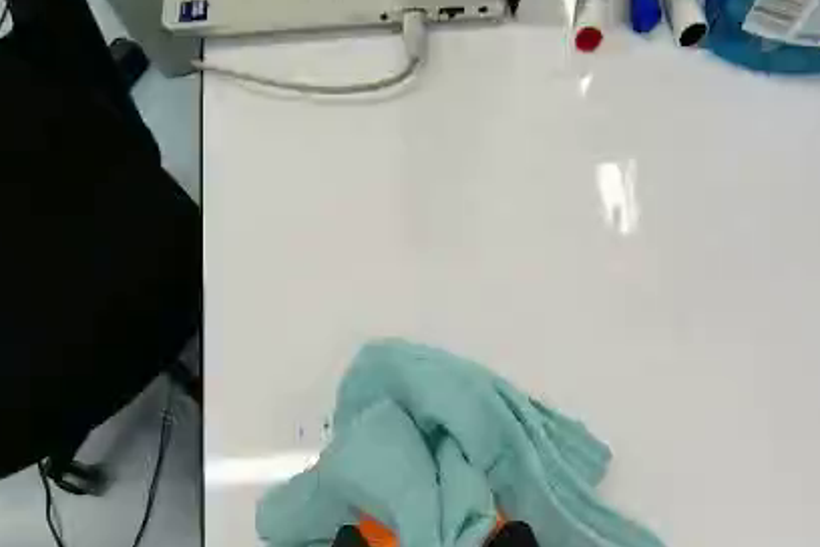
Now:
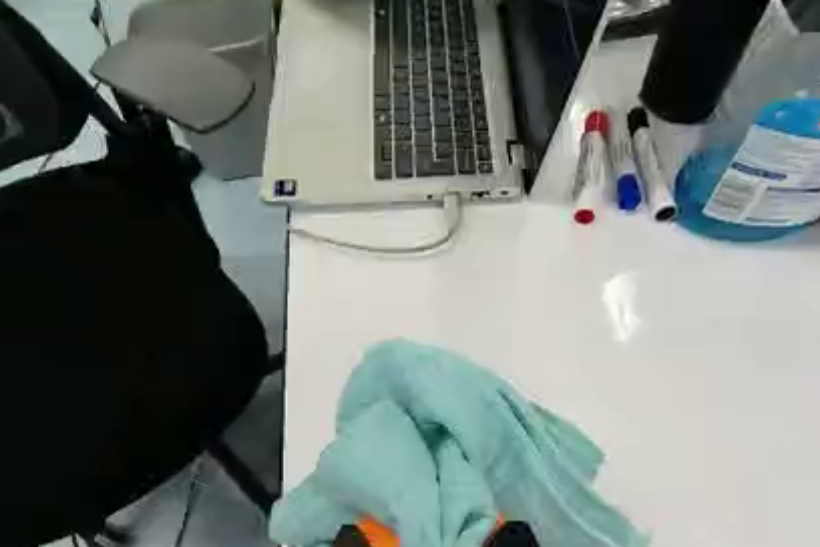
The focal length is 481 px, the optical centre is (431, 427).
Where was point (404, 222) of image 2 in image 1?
[352, 52]
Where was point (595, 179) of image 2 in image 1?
out of view
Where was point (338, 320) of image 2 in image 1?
[267, 183]
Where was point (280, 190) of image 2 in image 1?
[187, 14]
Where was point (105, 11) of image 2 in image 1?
out of view
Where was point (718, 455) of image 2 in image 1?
[754, 342]
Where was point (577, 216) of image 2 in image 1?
[580, 38]
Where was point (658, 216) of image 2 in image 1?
[683, 38]
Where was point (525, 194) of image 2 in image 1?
[510, 12]
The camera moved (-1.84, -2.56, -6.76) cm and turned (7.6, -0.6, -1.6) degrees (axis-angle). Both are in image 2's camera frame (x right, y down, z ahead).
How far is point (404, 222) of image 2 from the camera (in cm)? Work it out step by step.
In image 1: (352, 52)
Lens distortion: small
With the camera's turn undone = (352, 52) rotated by (-7.6, 0.6, 1.6) degrees = (372, 144)
Disparity in y = 144 - 222 = -78 px
Pixels from centre = 144 - 427 = -283 px
Depth = (focal length * move down - pixels from centre * move ahead) / disparity = (481 * (-2.56) - (-283) * (-6.76)) / (-78) = (-1231.36 - 1913.08) / (-78) = -3144.44 / (-78) = 40.3 cm
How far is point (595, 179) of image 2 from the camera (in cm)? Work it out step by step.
In image 1: out of view, so can't triangulate
Depth by eye ≈ 40.1 cm
